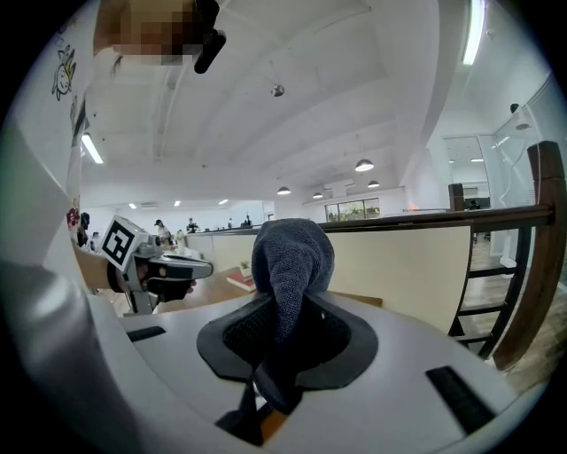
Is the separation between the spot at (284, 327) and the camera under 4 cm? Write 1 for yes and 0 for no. 0
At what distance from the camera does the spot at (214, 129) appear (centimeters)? about 271.2 cm
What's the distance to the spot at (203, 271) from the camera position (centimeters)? about 19.1 cm
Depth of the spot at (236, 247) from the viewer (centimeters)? about 98.1 cm
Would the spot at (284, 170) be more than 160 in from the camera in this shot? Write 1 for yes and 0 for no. 1
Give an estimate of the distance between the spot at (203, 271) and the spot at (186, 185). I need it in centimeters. about 521.9 cm
